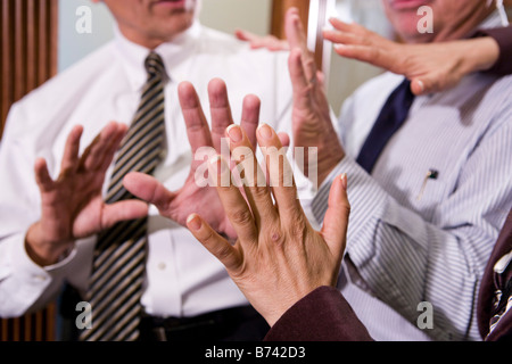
distance camera to the shirt collar near <164, 50>	106.4 cm
width of the shirt collar near <164, 50>	12.9 cm
the striped necktie near <128, 234> compared to the dark jacket sleeve near <320, 320>, nearer	The dark jacket sleeve
